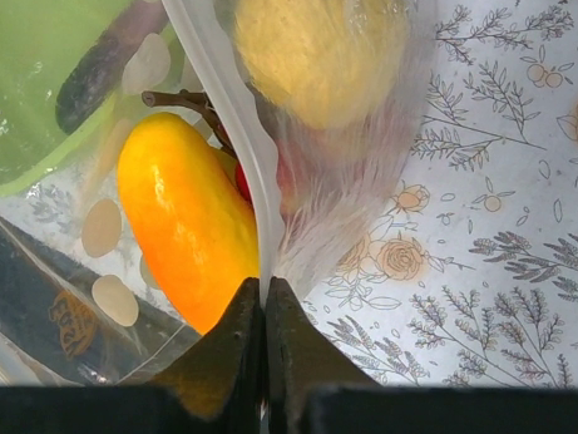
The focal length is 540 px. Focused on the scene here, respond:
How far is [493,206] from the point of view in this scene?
0.324 m

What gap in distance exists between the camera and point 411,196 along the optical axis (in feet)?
1.118

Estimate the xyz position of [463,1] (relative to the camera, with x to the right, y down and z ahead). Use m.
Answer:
(0.101, -0.125, 0.320)

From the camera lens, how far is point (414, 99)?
0.319m

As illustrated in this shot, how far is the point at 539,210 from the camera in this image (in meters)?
0.315

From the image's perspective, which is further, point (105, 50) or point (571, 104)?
point (571, 104)

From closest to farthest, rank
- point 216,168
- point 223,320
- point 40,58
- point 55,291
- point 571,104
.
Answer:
point 223,320 → point 40,58 → point 55,291 → point 216,168 → point 571,104

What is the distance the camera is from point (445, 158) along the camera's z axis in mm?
331

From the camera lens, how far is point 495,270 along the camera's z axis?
0.327m

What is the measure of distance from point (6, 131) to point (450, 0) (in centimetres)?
25.5

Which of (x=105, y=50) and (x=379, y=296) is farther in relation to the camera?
(x=379, y=296)

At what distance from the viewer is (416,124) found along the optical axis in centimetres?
32.7

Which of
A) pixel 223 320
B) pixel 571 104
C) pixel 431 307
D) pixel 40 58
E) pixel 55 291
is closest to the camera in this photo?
pixel 223 320

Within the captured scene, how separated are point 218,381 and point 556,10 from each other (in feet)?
1.008

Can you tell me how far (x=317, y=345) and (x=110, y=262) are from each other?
0.167 meters

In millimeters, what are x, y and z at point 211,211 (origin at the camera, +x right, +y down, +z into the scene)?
(-33, -2, 231)

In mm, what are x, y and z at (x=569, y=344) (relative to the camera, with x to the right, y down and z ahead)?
(161, 73, 316)

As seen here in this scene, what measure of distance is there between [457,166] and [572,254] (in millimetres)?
81

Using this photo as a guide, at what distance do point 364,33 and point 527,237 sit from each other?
0.571ft

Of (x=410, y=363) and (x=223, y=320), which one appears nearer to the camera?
(x=223, y=320)

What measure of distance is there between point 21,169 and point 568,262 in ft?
0.938

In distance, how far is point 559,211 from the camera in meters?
0.312

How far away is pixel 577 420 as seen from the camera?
33 millimetres
